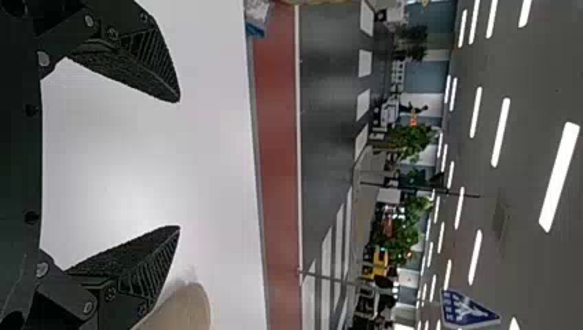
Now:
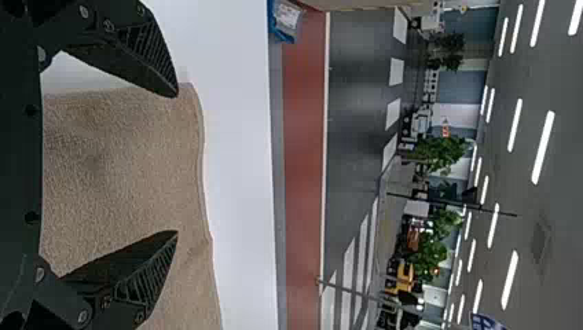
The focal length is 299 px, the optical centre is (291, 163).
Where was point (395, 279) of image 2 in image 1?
[371, 265]
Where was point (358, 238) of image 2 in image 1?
[334, 227]
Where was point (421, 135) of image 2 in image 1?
[390, 125]
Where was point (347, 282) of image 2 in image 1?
[326, 271]
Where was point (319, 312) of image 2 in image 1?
[300, 302]
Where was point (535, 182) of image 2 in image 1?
[494, 165]
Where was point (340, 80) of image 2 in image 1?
[311, 74]
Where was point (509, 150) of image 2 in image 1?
[471, 136]
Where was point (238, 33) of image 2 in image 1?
[217, 35]
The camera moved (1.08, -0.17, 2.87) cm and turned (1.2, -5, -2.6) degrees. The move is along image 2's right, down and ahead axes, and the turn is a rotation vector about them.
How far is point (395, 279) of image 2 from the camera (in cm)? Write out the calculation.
Same point in image 1: (371, 265)
Lens distortion: small
Without the rotation = (371, 265) rotated by (-1.2, 5, 2.6) degrees = (395, 279)
Shift in x = 395 - 395 = 0 px, too small to triangulate
Depth ~ 855.3 cm
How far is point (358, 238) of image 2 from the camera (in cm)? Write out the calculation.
Same point in image 1: (334, 227)
Lens distortion: small
Without the rotation = (334, 227) rotated by (-1.2, 5, 2.6) degrees = (358, 237)
Shift in y = 237 - 238 = -1 px, too small to triangulate
Depth ~ 518.3 cm
